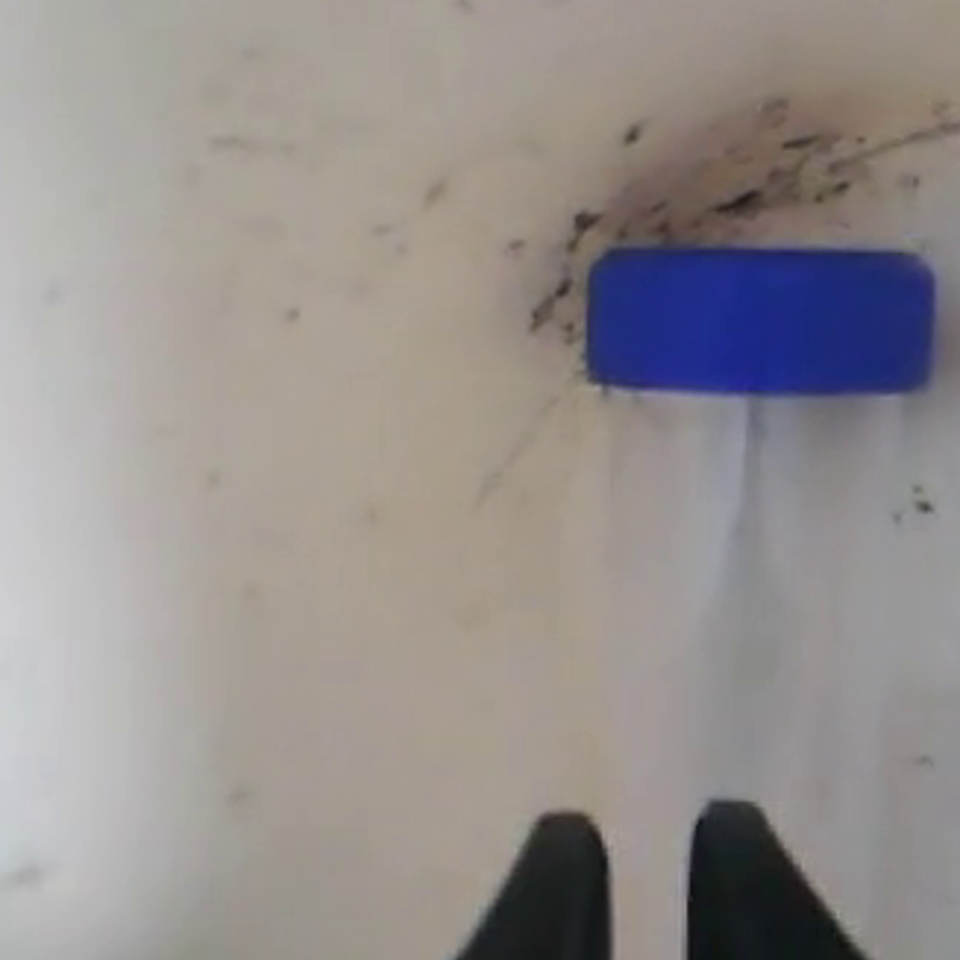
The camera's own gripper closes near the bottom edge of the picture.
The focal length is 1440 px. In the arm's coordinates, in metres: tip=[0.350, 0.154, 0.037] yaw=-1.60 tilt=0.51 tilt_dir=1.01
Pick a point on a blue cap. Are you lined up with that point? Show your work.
Blue cap: pixel (711, 339)
Where the gripper would land: (794, 791)
Gap right in the picture ≈ 0.000 m
Gap up in the picture ≈ 0.048 m
Picture right, in the arm's axes = (cos(yaw), sin(yaw)) = (cos(-1.60), sin(-1.60)) = (-0.029, -1.000)
Picture up, in the arm's axes = (-sin(yaw), cos(yaw)) = (1.000, -0.029)
Move = gap right * picture right + gap up * picture up = 0.000 * (-0.029, -1.000) + 0.048 * (1.000, -0.029) = (0.048, -0.001) m
Goal = tip + move = (0.350, 0.154) + (0.048, -0.001) = (0.398, 0.153) m
Distance to move = sqrt(0.048^2 + (-0.001)^2) = 0.048 m
Lined up (within 0.02 m)? 0.048 >= 0.02, so no
